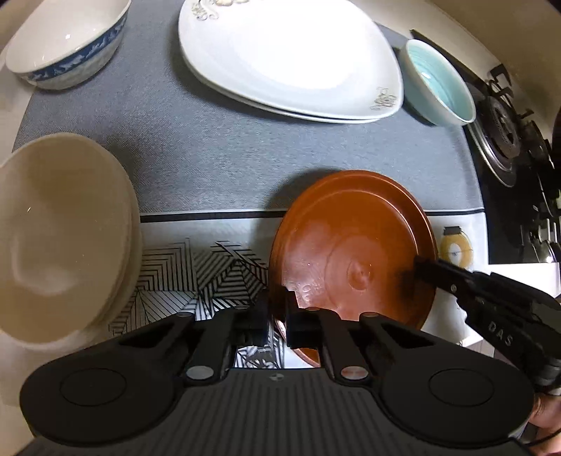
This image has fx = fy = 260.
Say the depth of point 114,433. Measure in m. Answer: Around 0.034 m.
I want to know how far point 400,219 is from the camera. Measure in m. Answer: Around 0.188 m.
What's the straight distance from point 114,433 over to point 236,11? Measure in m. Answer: Around 0.297 m.
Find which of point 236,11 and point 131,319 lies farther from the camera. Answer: Point 236,11.
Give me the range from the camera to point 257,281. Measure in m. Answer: Around 0.169 m.
